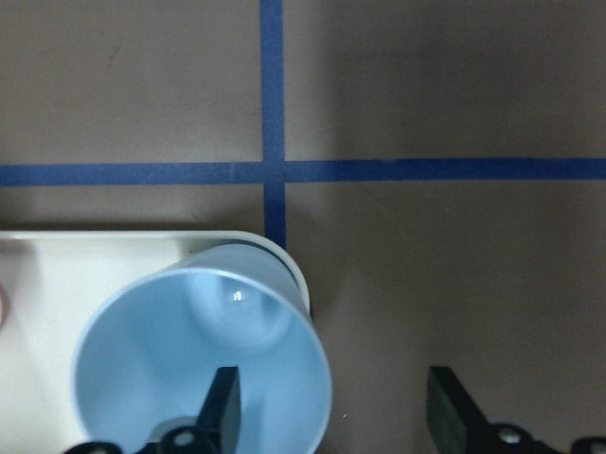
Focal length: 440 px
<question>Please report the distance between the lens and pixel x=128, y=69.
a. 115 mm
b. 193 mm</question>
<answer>b</answer>
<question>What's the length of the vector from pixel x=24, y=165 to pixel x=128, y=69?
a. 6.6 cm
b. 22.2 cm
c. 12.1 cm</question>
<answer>a</answer>
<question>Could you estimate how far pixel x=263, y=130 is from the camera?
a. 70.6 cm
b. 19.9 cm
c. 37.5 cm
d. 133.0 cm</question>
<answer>b</answer>
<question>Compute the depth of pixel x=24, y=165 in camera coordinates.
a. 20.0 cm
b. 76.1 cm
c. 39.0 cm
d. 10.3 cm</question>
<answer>a</answer>
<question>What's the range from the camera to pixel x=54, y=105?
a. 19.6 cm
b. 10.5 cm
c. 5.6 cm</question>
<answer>a</answer>
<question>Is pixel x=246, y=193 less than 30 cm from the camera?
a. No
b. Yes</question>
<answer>b</answer>
